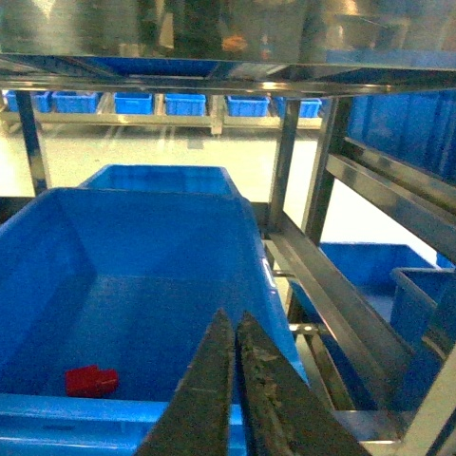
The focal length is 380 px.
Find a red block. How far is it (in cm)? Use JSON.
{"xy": [90, 381], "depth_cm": 44.2}
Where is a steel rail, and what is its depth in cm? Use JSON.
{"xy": [332, 295], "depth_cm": 70.7}
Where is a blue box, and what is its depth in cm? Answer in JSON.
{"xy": [29, 286], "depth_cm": 52.6}
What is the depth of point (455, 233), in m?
0.523
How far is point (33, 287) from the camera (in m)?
0.540
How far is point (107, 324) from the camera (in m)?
0.573
